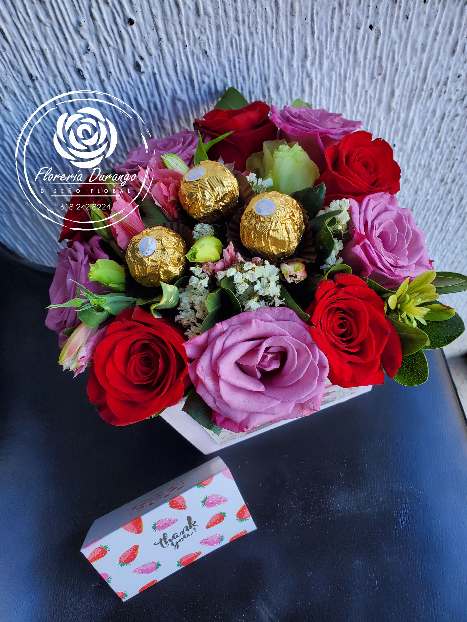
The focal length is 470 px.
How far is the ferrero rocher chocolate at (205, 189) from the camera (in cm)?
24.6
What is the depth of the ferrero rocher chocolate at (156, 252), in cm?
24.9
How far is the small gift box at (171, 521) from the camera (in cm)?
28.8
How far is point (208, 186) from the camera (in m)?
0.231
